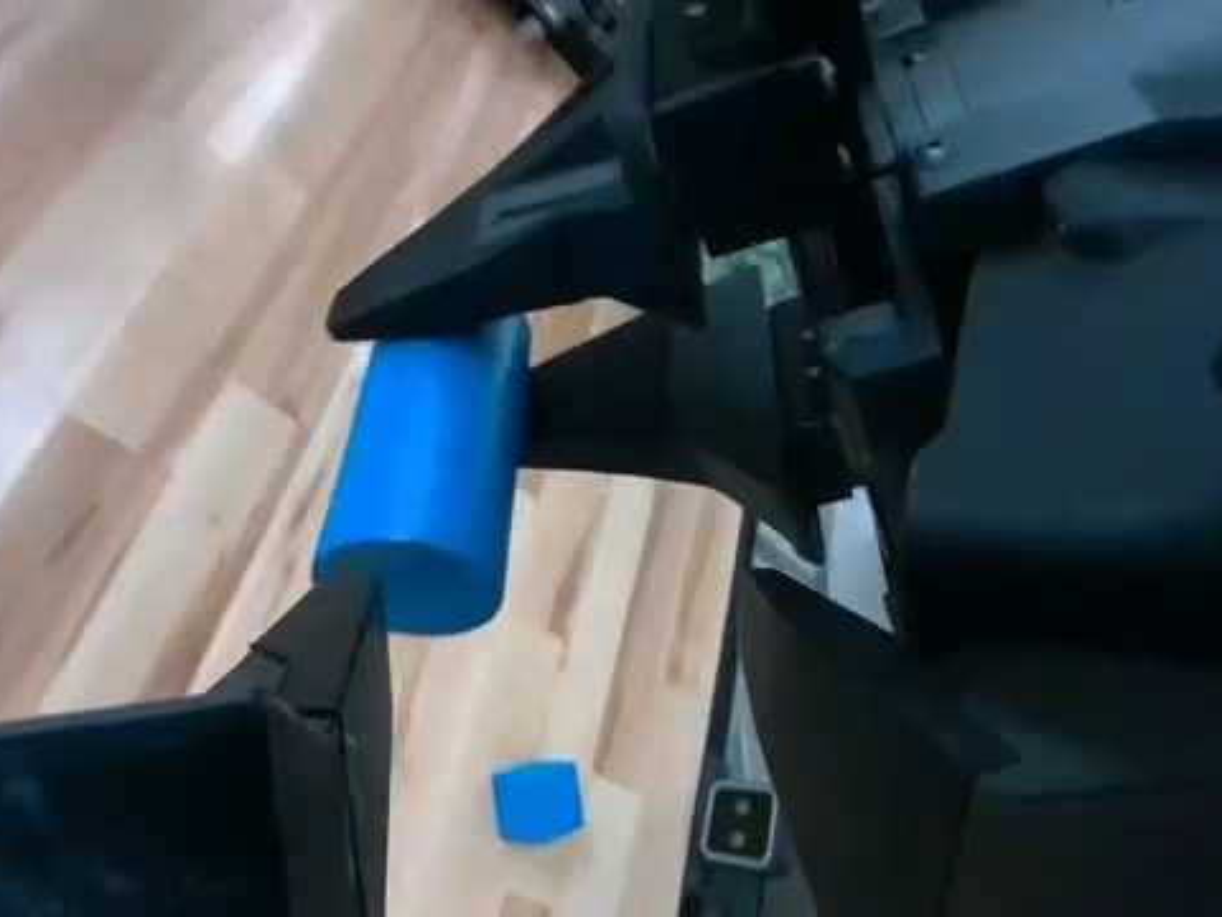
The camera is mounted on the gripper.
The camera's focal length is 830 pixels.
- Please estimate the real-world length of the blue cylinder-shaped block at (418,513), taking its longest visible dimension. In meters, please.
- 0.050 m
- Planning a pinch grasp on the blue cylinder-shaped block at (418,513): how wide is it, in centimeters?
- 2.8 cm
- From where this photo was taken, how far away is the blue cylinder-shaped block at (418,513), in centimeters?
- 12.4 cm
